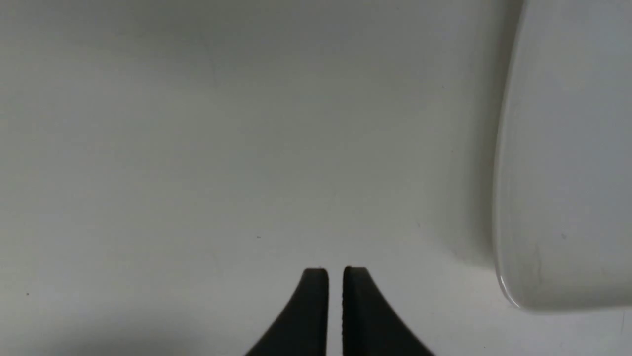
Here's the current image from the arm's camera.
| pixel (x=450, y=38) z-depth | 207 mm |
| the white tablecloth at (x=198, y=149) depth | 184 mm |
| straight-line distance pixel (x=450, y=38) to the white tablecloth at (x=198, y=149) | 125 mm |
